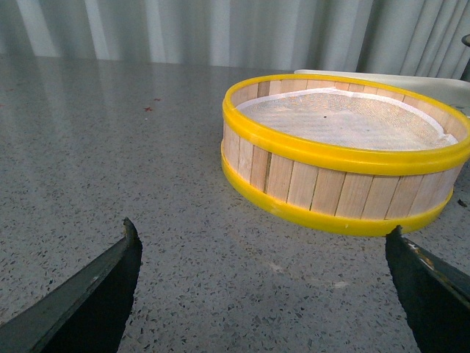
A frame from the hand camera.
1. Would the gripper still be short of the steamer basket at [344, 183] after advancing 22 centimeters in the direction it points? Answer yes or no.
no
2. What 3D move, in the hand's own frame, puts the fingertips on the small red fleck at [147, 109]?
13.6 centimeters to the left, 5.4 centimeters down and 34.7 centimeters forward
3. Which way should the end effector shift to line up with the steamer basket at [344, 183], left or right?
right
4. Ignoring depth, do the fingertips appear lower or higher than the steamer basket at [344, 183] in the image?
lower
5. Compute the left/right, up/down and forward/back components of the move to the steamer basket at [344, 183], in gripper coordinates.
6.4 centimeters to the right, 2.9 centimeters down and 9.0 centimeters forward
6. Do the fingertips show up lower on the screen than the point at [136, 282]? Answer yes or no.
no
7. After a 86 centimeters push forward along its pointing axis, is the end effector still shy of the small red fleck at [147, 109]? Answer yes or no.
no
